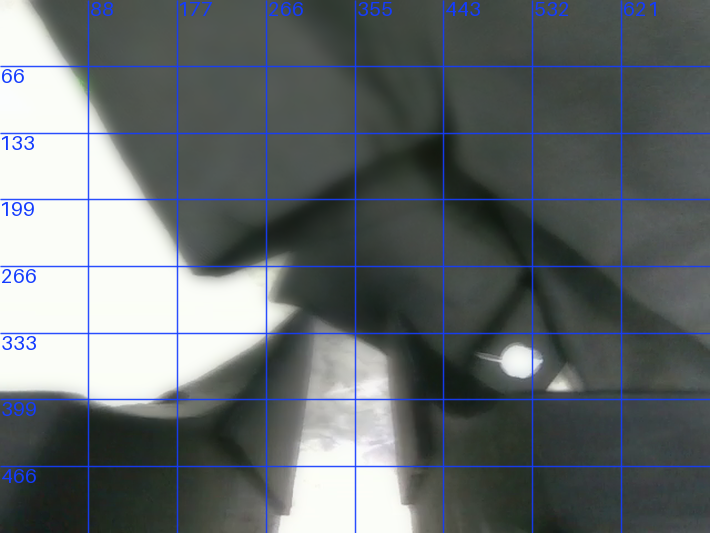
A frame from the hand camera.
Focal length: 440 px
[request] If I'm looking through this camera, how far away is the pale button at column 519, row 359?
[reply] 16.4 cm.
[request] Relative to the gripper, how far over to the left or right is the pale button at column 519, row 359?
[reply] Right: 6.4 cm.
